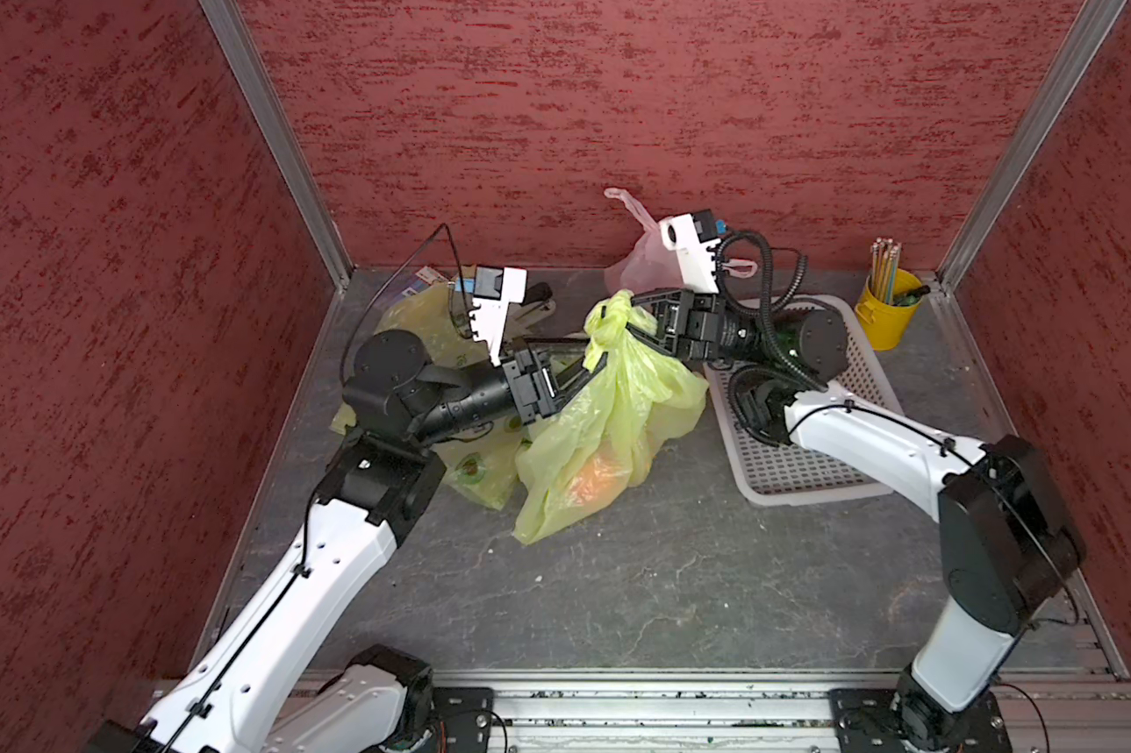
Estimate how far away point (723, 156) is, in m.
1.055
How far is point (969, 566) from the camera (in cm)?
48.8
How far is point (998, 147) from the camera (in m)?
1.053
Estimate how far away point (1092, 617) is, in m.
0.888
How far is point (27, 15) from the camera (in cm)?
60.0
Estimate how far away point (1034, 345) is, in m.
1.028
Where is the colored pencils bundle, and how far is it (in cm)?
(885, 252), 102.4 cm
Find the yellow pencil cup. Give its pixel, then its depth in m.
(889, 326), 1.071 m
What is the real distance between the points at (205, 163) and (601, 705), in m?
0.881
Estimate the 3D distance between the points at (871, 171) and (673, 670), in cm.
83.8
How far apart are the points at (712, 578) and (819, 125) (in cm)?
71.0
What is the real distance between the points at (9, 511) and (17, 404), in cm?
9.8
